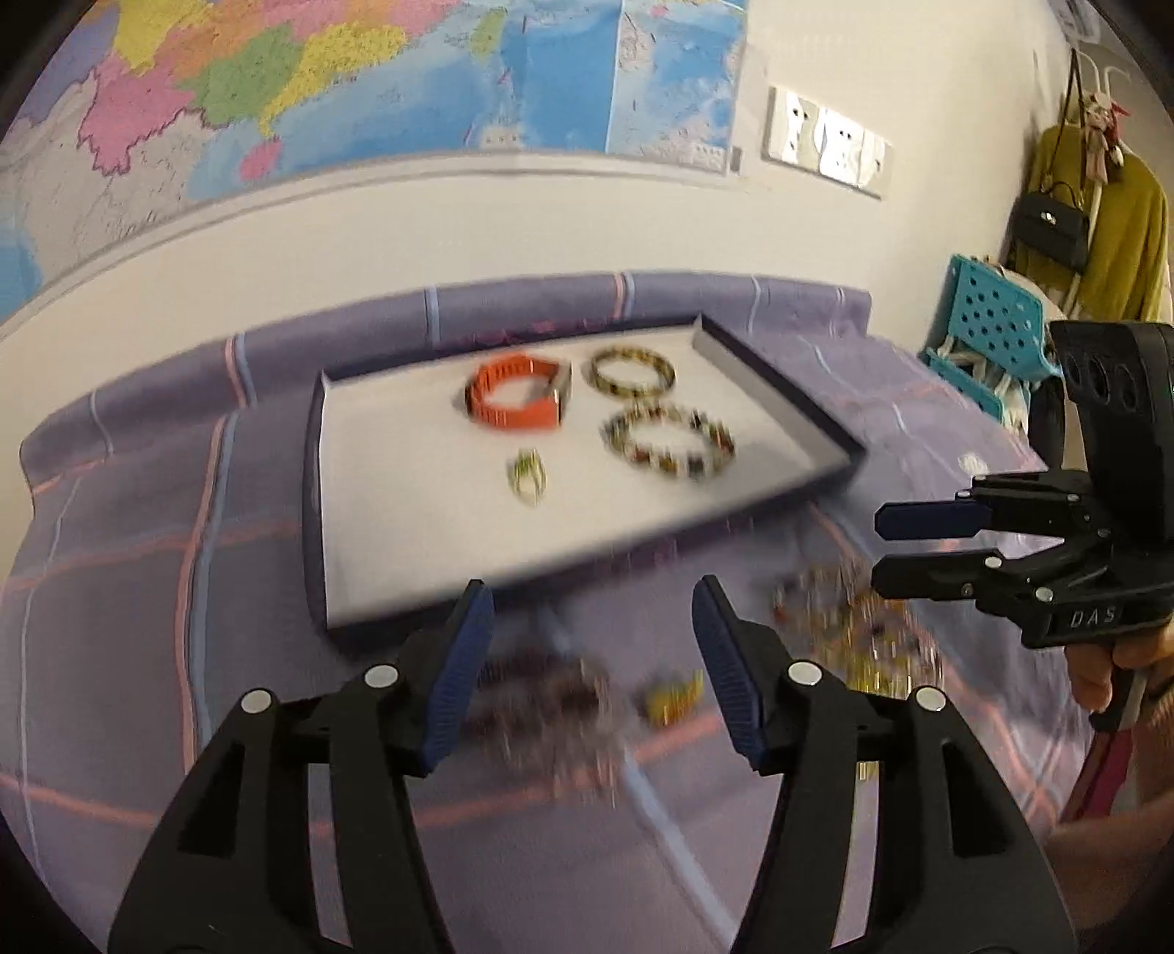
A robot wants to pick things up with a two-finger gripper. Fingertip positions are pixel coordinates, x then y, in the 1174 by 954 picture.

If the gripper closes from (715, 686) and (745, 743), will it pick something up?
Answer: No

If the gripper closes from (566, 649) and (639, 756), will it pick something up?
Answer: No

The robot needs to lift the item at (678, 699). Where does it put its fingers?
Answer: [[630, 649], [709, 762]]

